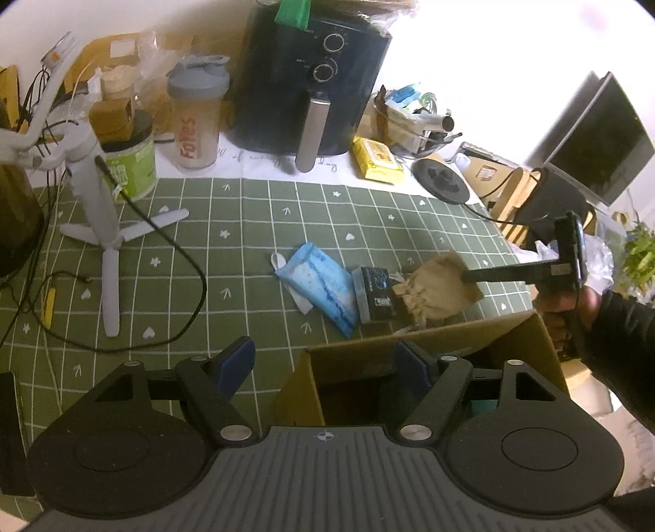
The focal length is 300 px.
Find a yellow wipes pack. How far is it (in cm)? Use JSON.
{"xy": [379, 161], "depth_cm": 56.6}
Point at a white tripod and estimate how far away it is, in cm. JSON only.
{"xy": [96, 213], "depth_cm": 26.3}
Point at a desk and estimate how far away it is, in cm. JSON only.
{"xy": [246, 229], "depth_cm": 43.0}
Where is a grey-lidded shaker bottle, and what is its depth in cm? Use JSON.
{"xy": [195, 119], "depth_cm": 37.0}
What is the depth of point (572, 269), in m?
0.252
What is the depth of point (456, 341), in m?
0.254
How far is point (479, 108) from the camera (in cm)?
86.5
